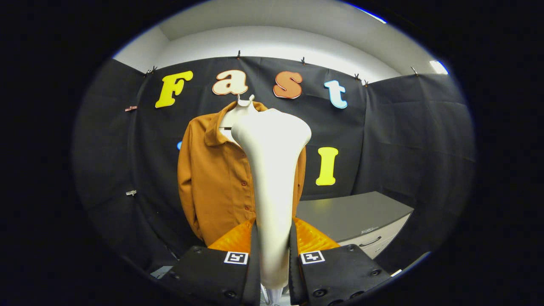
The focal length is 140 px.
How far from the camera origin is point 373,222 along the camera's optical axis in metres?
0.34

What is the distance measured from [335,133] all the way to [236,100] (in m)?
0.70

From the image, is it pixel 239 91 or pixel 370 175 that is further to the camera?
pixel 370 175

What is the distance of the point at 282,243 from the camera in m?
0.10

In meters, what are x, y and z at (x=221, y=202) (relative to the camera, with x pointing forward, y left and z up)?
(0.403, 0.172, -0.159)

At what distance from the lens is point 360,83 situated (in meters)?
0.90

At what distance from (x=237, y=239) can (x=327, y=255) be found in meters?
0.07

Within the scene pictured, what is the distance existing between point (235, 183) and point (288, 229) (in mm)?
327

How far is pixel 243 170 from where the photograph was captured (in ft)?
1.34

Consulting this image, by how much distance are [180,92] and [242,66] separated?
0.46 meters

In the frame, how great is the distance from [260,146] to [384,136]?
117.1 cm

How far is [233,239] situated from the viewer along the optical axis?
0.09 m

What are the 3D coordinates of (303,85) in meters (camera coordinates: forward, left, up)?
(0.814, -0.193, 0.578)

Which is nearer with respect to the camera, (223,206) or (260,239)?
(260,239)

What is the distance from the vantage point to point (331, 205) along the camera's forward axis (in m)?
0.52

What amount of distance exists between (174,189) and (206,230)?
514 mm

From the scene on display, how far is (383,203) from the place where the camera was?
18.21 inches

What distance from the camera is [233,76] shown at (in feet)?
2.35

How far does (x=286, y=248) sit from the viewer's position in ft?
0.34

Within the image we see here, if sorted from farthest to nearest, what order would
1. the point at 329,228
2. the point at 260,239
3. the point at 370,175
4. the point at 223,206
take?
the point at 370,175
the point at 223,206
the point at 329,228
the point at 260,239

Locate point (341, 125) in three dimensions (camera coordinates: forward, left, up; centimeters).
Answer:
(90.9, -48.6, 27.8)

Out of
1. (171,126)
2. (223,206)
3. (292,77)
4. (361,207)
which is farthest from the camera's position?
(292,77)

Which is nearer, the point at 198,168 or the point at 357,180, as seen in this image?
the point at 198,168
